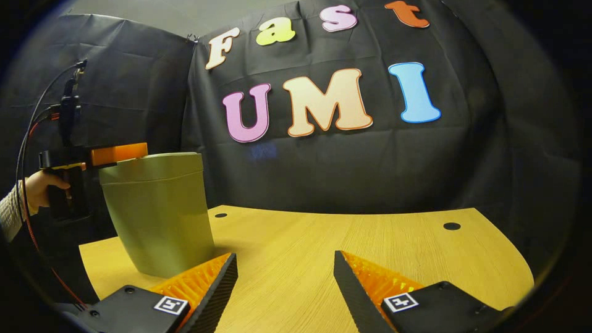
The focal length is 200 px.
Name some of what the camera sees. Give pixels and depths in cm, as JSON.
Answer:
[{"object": "wooden table", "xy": [324, 249], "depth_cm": 45.1}, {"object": "bin", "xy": [159, 212], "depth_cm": 27.5}]

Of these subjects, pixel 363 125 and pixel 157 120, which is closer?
pixel 363 125

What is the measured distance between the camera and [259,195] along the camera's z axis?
0.976 meters

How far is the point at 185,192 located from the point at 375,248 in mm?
440

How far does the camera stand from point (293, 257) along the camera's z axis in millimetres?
422

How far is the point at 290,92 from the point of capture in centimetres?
88.8

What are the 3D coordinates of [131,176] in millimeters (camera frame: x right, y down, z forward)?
(-270, 11, 252)

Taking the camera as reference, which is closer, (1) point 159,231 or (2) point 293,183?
(1) point 159,231

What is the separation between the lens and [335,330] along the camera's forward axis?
0.588 ft

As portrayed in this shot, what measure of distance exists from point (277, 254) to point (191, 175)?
28.5 cm

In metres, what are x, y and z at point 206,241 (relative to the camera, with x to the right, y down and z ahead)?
(-0.204, 0.192, 0.404)

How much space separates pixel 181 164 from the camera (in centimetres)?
32.6

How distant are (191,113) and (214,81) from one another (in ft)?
0.898

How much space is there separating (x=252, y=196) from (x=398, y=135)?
2.443 ft

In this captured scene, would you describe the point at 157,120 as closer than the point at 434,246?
No

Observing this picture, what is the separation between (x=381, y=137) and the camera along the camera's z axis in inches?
29.10

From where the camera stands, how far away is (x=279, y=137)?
0.913 m

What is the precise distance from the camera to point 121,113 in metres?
0.796
